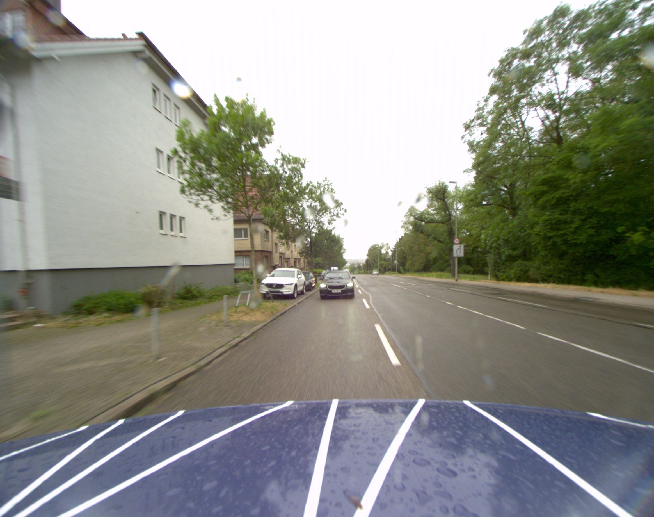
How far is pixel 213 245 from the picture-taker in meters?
15.9

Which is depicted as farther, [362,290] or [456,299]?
[362,290]

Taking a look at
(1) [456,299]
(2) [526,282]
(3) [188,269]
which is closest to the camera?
(1) [456,299]

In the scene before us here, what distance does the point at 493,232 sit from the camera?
23.9 m

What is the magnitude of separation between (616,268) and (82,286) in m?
26.9

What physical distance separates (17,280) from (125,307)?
245 cm

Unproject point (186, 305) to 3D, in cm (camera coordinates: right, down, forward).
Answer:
(-599, 204, 1108)

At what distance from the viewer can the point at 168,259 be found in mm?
11962

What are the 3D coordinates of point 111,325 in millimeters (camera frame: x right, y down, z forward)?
(-6131, 1919, 7459)

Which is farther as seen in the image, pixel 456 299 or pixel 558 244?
pixel 558 244

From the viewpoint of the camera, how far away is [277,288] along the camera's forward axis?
1319 cm

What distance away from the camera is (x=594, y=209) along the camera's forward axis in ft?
46.1

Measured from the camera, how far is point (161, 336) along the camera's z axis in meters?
6.56

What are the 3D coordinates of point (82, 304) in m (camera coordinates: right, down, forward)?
(-7.39, 1.41, 7.97)

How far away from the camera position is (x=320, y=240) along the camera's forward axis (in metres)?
24.8

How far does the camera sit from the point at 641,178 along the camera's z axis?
15.8m

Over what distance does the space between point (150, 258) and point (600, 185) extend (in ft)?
76.8

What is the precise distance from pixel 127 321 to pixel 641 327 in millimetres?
14526

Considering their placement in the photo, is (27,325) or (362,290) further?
(362,290)

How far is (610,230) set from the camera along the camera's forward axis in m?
15.3

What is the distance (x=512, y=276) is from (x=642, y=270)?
25.8 ft

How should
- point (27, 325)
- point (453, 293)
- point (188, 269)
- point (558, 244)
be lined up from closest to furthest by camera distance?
point (27, 325) < point (188, 269) < point (453, 293) < point (558, 244)

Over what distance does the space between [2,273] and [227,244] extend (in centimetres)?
1087
